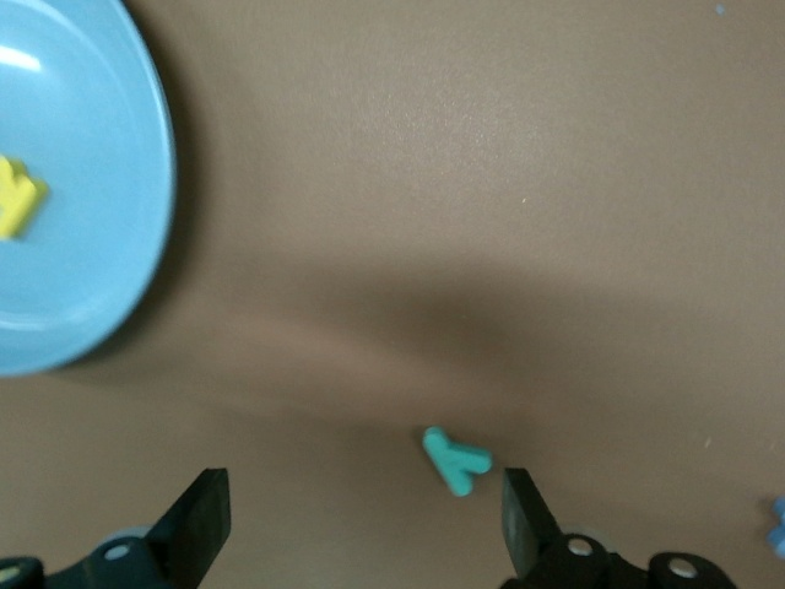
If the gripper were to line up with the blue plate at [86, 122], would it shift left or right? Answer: Left
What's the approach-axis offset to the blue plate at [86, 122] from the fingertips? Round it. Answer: Around 2 in
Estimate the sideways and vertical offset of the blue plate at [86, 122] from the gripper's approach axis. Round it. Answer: 5 in left, then 5 in up
